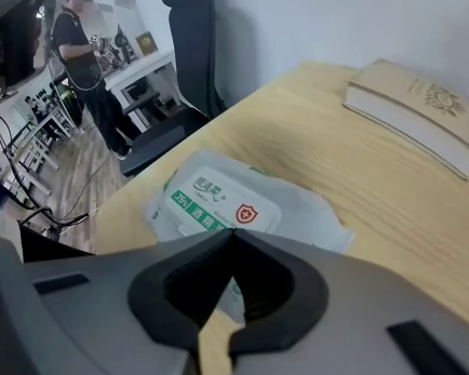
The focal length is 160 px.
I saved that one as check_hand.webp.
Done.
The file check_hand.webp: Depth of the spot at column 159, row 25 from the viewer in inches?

33.9 inches.

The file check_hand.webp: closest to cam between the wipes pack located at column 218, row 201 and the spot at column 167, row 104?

The wipes pack located at column 218, row 201.

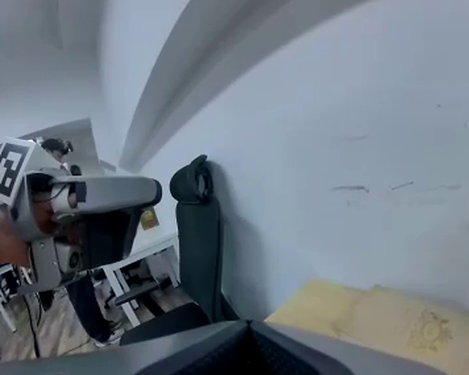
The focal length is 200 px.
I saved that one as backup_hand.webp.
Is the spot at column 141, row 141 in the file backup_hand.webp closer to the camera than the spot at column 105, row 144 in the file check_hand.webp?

Yes.

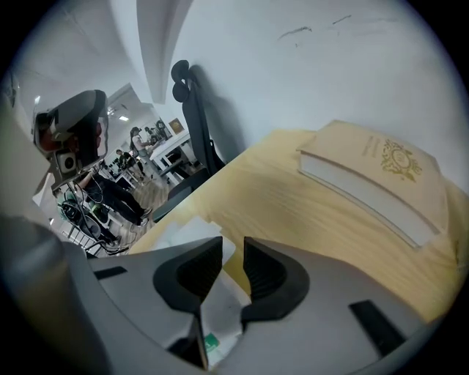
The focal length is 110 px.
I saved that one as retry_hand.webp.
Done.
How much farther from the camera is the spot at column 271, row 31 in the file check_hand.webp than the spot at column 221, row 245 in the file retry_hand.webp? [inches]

9.8 inches.

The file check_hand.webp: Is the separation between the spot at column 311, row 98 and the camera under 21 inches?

Yes.

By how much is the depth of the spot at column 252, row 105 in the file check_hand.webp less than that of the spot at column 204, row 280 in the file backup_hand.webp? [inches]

16.0 inches.

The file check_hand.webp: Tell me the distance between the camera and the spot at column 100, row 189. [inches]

61.7 inches.

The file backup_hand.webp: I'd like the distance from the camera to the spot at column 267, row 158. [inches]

22.1 inches.

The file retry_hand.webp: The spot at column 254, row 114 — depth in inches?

15.3 inches.

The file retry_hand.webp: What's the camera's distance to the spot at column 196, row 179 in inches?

36.4 inches.

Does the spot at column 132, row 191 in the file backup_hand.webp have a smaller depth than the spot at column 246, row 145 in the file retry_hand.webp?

Yes.

